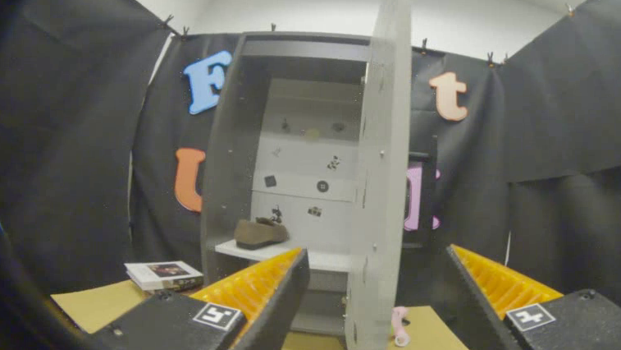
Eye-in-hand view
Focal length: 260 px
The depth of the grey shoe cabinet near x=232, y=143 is 703 mm.
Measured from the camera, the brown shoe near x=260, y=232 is 665 mm away.
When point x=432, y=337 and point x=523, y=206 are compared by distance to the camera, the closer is point x=432, y=337.
